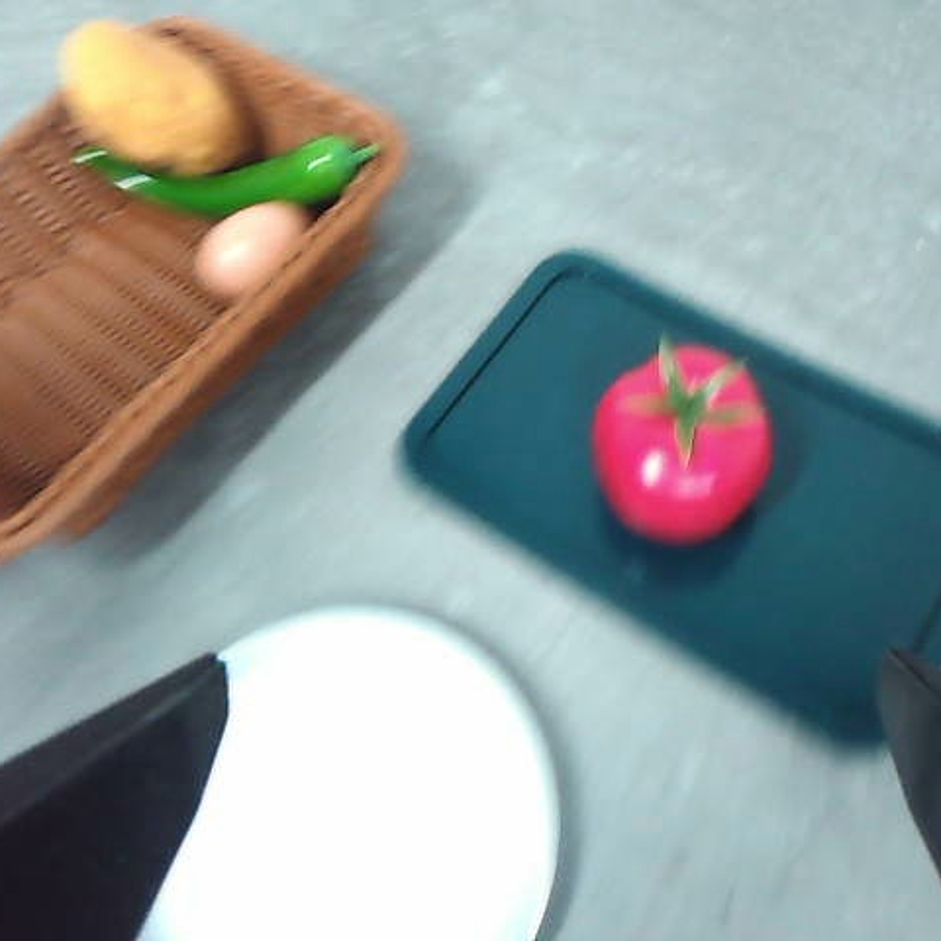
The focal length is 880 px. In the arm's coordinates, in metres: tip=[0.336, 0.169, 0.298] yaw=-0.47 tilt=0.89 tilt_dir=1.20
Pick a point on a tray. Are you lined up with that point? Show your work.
Tray: at (871, 544)
Spot straight below the gripper: (632, 869)
Gap right in the image ≈ 0.114 m
Gap up in the image ≈ 0.134 m
Image right, in the arm's axes = (cos(yaw), sin(yaw)) = (cos(-0.47), sin(-0.47)) = (0.892, -0.453)
Image up, in the arm's axes = (-sin(yaw), cos(yaw)) = (0.453, 0.892)
Move = gap right * image right + gap up * image up = 0.114 * (0.892, -0.453) + 0.134 * (0.453, 0.892) = (0.162, 0.068) m
New position = tip + move = (0.336, 0.169) + (0.162, 0.068) = (0.498, 0.237) m
Length of the move = sqrt(0.162^2 + 0.068^2) = 0.176 m
Lined up (within 0.02 m)? 0.176 >= 0.02, so no
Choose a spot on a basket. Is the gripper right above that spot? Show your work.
Basket: at (73, 347)
Spot straight below the gripper: (632, 869)
Gap right in the image ≈ -0.287 m
Gap up in the image ≈ 0.252 m
Image right, in the arm's axes = (cos(yaw), sin(yaw)) = (cos(-0.47), sin(-0.47)) = (0.892, -0.453)
Image up, in the arm's axes = (-sin(yaw), cos(yaw)) = (0.453, 0.892)
Move = gap right * image right + gap up * image up = -0.287 * (0.892, -0.453) + 0.252 * (0.453, 0.892) = (-0.142, 0.355) m
New position = tip + move = (0.336, 0.169) + (-0.142, 0.355) = (0.194, 0.524) m
Length of the move = sqrt((-0.142)^2 + 0.355^2) = 0.382 m
Lined up (within 0.02 m)? 0.382 >= 0.02, so no
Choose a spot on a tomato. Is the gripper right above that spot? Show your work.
Tomato: at (683, 432)
Spot straight below the gripper: (632, 869)
Gap right in the image ≈ 0.029 m
Gap up in the image ≈ 0.154 m
Image right, in the arm's axes = (cos(yaw), sin(yaw)) = (cos(-0.47), sin(-0.47)) = (0.892, -0.453)
Image up, in the arm's axes = (-sin(yaw), cos(yaw)) = (0.453, 0.892)
Move = gap right * image right + gap up * image up = 0.029 * (0.892, -0.453) + 0.154 * (0.453, 0.892) = (0.096, 0.124) m
New position = tip + move = (0.336, 0.169) + (0.096, 0.124) = (0.432, 0.293) m
Length of the move = sqrt(0.096^2 + 0.124^2) = 0.157 m
Lined up (within 0.02 m)? 0.157 >= 0.02, so no
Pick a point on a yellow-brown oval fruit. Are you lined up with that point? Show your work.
Yellow-brown oval fruit: at (142, 97)
Spot straight below the gripper: (632, 869)
Gap right in the image ≈ -0.227 m
Gap up in the image ≈ 0.342 m
Image right, in the arm's axes = (cos(yaw), sin(yaw)) = (cos(-0.47), sin(-0.47)) = (0.892, -0.453)
Image up, in the arm's axes = (-sin(yaw), cos(yaw)) = (0.453, 0.892)
Move = gap right * image right + gap up * image up = -0.227 * (0.892, -0.453) + 0.342 * (0.453, 0.892) = (-0.048, 0.408) m
New position = tip + move = (0.336, 0.169) + (-0.048, 0.408) = (0.288, 0.577) m
Length of the move = sqrt((-0.048)^2 + 0.408^2) = 0.411 m
Lined up (within 0.02 m)? 0.411 >= 0.02, so no
